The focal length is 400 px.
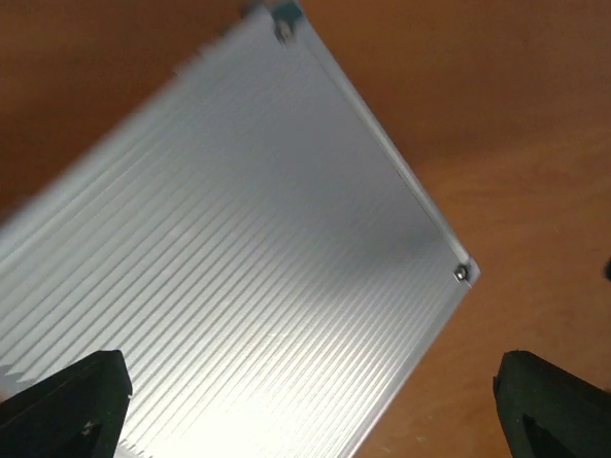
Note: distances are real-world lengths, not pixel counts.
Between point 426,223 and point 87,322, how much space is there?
18.3cm

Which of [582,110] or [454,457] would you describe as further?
[582,110]

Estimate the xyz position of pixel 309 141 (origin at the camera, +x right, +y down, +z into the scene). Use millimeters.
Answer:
(2, -43, 199)

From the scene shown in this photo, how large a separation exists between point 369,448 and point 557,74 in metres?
0.385

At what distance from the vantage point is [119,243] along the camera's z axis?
6.30 inches

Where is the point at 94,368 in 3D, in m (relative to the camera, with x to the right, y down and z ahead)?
(-0.043, 0.029, 0.082)

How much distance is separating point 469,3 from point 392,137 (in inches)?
5.43

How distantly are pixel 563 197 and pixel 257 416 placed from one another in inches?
14.86

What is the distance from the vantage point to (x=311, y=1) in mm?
259

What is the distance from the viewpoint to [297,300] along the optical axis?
201 mm

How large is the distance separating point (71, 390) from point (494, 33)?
390mm

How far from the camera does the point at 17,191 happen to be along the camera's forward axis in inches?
7.63

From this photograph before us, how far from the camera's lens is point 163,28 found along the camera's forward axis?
219mm

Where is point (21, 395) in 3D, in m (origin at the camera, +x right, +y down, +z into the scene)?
(-0.049, 0.029, 0.069)

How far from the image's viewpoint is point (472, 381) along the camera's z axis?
35.9cm

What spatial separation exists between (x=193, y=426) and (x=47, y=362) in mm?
67

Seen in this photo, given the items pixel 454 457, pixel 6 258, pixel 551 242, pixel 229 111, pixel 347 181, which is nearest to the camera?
pixel 6 258

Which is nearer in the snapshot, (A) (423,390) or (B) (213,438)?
(B) (213,438)

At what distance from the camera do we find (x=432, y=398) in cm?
33.7

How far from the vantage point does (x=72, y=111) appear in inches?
7.97

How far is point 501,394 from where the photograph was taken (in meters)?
0.092

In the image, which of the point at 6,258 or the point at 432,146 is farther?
the point at 432,146

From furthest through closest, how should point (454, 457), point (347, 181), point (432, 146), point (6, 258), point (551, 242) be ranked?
point (551, 242), point (454, 457), point (432, 146), point (347, 181), point (6, 258)
